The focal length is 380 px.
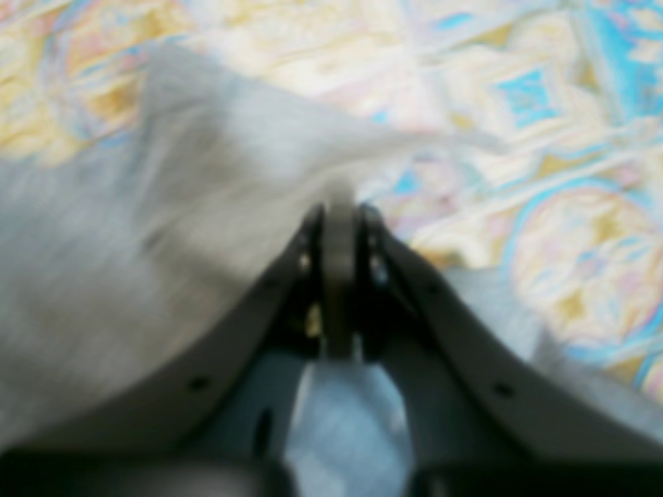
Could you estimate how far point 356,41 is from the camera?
0.181 metres

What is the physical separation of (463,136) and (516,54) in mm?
48

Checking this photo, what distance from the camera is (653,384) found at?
0.180 metres

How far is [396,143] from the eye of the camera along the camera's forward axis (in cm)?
17.6

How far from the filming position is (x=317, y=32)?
181 millimetres

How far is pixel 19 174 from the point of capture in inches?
6.61

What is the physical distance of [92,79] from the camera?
7.17 inches

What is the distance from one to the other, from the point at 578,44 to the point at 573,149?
5.1 centimetres

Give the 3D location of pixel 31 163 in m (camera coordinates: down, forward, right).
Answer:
(-0.037, 0.171, -0.131)

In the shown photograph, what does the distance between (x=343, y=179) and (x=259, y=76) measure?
0.063 m

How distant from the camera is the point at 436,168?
0.179m

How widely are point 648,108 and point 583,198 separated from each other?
55 millimetres

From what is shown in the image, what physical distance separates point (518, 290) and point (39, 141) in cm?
23.5

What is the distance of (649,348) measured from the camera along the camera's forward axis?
18.0 centimetres

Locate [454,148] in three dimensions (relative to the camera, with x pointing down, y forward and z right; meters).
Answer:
(-0.048, 0.179, 0.059)

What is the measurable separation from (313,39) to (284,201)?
8.3 centimetres

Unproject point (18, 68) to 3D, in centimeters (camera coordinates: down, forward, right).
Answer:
(-8.5, 18.3, -14.7)

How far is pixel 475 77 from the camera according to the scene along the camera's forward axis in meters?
0.179
